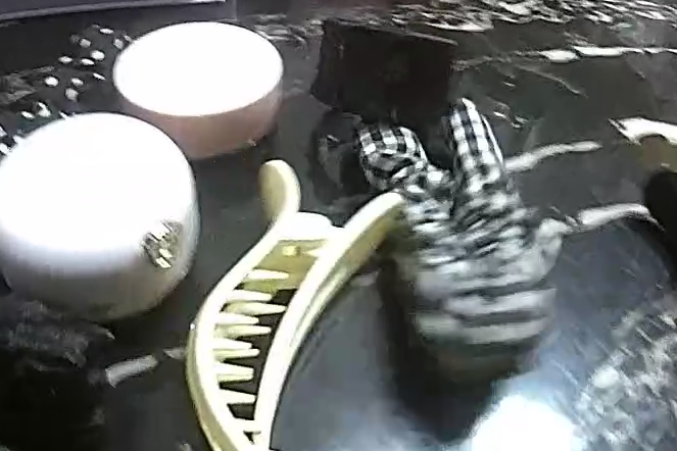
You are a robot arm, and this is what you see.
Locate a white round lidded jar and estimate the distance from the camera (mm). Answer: [89, 223], 125 millimetres
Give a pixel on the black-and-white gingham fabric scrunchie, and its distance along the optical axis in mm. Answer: [463, 264], 134 millimetres
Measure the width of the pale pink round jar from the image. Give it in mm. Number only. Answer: 49
